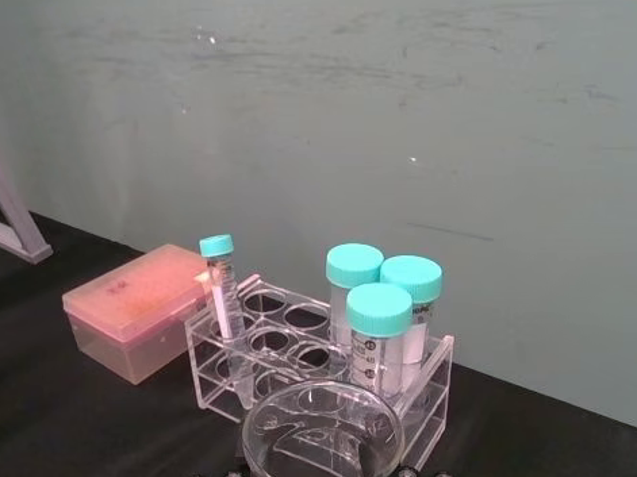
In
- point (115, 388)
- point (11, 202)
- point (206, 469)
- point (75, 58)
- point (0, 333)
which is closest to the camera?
point (206, 469)

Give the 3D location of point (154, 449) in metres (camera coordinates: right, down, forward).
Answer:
(-0.109, 0.141, 0.344)

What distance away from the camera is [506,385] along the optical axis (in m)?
0.386

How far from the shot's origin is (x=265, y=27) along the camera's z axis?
71.7 centimetres

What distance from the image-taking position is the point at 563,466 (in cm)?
33.0

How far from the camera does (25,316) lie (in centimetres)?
48.3

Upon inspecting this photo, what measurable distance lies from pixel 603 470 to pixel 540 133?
366 millimetres

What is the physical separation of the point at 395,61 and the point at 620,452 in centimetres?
46.5

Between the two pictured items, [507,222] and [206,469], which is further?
[507,222]

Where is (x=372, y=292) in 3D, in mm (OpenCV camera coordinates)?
(28, 29, 283)

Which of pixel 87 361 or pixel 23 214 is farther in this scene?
pixel 23 214

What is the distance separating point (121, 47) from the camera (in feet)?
2.922

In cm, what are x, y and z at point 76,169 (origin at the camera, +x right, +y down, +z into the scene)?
(-52.9, -15.1, 112.6)

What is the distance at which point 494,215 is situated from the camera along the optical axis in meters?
0.651

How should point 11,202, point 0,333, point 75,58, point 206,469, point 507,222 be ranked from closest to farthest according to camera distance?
point 206,469, point 0,333, point 11,202, point 507,222, point 75,58

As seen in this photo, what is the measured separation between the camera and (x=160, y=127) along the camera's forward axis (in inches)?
36.07

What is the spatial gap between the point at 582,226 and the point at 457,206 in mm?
138

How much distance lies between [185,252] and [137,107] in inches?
21.80

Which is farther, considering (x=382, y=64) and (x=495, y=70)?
(x=382, y=64)

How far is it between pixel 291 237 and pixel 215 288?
0.503m

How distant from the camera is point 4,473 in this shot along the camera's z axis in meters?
0.327

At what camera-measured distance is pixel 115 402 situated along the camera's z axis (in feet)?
1.250

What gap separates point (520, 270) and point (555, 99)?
8.12 inches
